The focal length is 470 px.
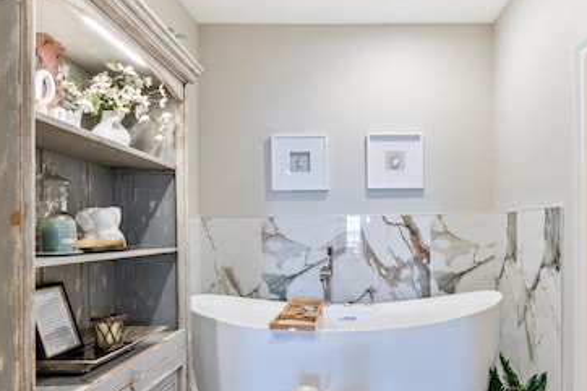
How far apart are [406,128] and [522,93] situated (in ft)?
2.83

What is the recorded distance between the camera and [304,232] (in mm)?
3294

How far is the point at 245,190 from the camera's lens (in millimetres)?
3389

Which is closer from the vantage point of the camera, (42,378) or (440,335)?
(42,378)

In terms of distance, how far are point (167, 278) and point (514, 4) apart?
2476 mm

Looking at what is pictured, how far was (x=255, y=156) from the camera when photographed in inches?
134

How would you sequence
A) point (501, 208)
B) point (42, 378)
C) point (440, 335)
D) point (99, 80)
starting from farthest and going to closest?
point (501, 208) > point (440, 335) > point (99, 80) > point (42, 378)

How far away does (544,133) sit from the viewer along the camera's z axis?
88.9 inches

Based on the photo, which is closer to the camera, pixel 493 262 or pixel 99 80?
pixel 99 80

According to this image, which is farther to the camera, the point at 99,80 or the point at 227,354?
the point at 227,354

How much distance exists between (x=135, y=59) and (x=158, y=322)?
1046 mm

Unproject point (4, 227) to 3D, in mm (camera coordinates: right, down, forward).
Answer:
(-600, 74, 1118)

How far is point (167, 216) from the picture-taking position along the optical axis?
2.13 meters

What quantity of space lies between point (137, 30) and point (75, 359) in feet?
3.50

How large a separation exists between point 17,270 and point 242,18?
262cm

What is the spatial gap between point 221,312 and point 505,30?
8.35 ft

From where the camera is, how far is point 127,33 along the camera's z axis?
5.46 feet

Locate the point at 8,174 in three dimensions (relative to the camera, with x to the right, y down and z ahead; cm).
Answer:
(-59, -4, 112)

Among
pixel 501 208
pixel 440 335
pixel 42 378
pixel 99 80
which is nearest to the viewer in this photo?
pixel 42 378

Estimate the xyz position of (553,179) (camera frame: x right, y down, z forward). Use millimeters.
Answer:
(1263, -81, 2137)

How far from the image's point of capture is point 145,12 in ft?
5.50

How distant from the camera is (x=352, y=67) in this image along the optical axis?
3318mm

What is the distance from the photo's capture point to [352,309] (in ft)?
10.0
